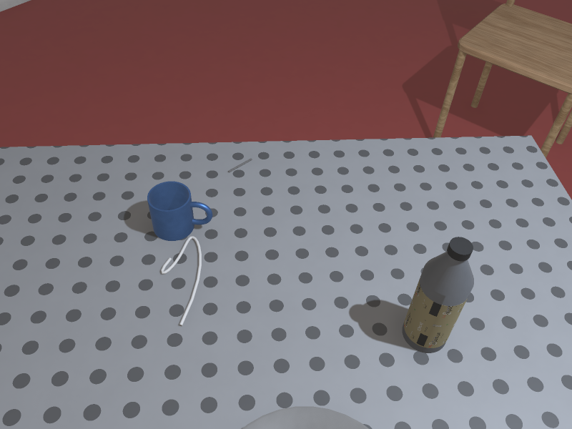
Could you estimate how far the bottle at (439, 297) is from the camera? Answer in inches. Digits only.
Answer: 28.5
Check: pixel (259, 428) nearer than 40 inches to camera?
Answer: yes
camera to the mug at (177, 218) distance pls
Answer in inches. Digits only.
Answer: 36.1
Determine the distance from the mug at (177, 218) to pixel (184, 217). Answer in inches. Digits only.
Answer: 0.6
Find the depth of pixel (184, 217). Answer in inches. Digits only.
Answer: 36.6
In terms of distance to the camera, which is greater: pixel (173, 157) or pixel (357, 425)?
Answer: pixel (173, 157)
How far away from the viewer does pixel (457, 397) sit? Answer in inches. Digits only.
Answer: 30.6
